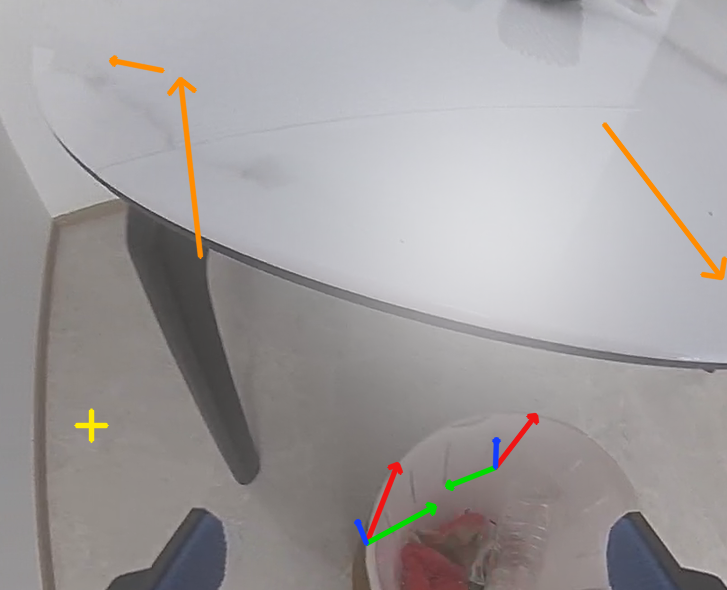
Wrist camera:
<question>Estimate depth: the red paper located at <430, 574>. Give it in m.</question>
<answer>Approx. 0.581 m</answer>
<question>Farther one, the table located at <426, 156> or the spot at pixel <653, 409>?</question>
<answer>The spot at pixel <653, 409></answer>
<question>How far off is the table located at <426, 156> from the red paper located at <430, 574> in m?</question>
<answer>Approx. 0.473 m</answer>
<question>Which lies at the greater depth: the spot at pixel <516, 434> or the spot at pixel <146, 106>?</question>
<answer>The spot at pixel <516, 434></answer>
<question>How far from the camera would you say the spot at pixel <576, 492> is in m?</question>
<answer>Approx. 0.510 m</answer>
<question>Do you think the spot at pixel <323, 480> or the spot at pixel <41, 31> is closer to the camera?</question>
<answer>The spot at pixel <41, 31></answer>
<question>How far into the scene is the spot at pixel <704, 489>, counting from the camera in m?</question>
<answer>Approx. 0.939 m</answer>
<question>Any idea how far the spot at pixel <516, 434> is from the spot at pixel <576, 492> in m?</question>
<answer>Approx. 0.094 m</answer>
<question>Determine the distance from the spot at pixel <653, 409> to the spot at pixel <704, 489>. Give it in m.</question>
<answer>Approx. 0.210 m</answer>
